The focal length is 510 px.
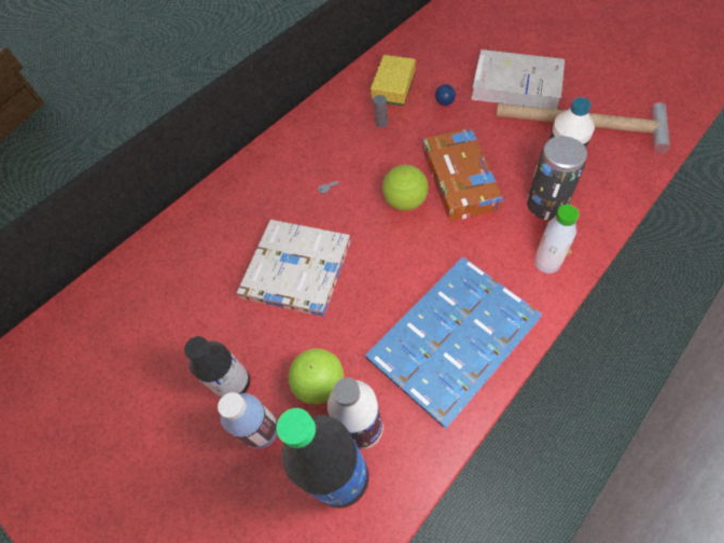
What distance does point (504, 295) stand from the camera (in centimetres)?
79.1

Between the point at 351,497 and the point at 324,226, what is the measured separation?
46.0 centimetres

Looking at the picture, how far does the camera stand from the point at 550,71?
1015 millimetres

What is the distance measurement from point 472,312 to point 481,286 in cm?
5.1

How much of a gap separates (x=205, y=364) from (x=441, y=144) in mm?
563

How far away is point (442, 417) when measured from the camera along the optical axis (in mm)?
707

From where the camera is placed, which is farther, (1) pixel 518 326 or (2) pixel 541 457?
(2) pixel 541 457

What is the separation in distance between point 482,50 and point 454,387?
0.74 metres

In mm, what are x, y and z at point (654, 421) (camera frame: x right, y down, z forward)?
(694, 356, 1152)

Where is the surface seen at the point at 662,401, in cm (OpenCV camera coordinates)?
(75.0, 32.4, 121.2)

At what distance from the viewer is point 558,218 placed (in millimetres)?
716

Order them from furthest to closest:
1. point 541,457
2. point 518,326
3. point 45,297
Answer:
point 541,457 > point 45,297 > point 518,326

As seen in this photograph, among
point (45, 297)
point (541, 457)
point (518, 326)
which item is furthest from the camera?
point (541, 457)

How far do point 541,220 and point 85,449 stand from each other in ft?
2.62

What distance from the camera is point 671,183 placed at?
1632 mm

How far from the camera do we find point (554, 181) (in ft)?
2.57

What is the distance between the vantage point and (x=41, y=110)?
2094 mm

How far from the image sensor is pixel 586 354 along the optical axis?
4.505ft

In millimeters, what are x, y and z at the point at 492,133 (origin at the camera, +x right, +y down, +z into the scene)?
(261, -274, 987)

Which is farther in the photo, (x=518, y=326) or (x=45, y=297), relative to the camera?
(x=45, y=297)

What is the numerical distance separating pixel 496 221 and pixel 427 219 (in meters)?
0.12

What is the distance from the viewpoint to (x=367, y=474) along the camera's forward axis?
2.226 feet
